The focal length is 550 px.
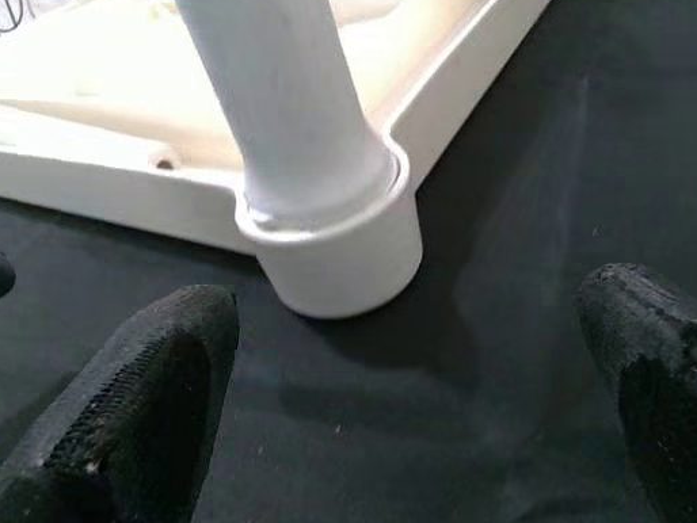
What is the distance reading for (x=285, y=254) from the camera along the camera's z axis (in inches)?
5.77

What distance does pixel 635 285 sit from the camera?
3.33 inches

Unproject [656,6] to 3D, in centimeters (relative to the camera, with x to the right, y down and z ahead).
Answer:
(15.7, -13.0, 26.8)

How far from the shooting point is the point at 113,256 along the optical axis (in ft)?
0.727

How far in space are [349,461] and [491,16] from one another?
0.553 feet

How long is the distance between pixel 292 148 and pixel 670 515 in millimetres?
102

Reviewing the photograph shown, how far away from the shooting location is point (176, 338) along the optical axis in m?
0.077

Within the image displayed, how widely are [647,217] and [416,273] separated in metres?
0.073

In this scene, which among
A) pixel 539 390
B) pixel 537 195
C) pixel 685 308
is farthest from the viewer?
pixel 537 195

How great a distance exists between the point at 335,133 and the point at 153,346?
0.253 ft

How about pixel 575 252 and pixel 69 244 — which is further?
pixel 69 244

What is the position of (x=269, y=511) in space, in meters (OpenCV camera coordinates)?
(-0.018, 0.058, 0.131)

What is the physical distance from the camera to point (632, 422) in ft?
0.269

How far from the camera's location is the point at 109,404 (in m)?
0.066

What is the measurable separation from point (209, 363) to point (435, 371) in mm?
78

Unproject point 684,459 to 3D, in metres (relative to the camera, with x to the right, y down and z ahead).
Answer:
(0.044, 0.026, 0.071)

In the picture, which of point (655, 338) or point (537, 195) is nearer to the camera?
point (655, 338)

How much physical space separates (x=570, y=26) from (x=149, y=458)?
286mm

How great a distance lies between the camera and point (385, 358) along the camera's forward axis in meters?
0.154

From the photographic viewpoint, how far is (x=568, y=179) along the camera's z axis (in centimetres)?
18.8

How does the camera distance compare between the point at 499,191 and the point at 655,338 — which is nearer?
the point at 655,338

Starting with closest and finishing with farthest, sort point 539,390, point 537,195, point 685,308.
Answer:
1. point 685,308
2. point 539,390
3. point 537,195

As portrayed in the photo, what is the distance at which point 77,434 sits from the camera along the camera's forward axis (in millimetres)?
63
